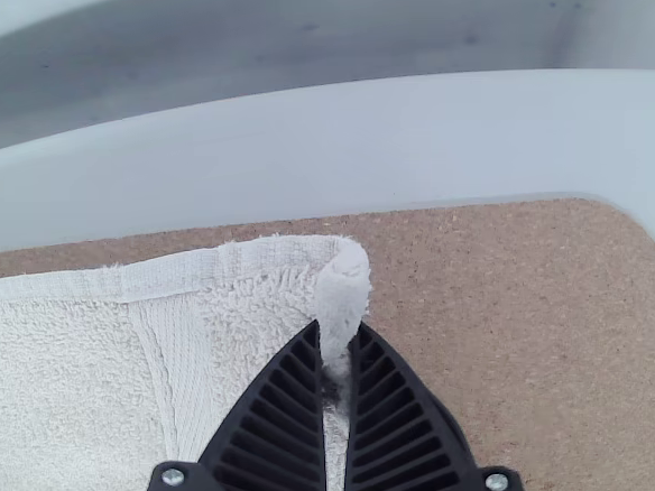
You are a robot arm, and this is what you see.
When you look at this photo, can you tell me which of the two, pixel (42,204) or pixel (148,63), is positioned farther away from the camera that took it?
pixel (148,63)
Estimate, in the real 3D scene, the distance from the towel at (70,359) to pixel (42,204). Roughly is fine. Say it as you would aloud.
seven centimetres
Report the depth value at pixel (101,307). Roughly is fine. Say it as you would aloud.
twenty-three centimetres
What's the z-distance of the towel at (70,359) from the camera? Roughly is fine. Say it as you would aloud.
twenty-three centimetres
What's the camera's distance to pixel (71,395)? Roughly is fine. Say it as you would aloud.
twenty-two centimetres
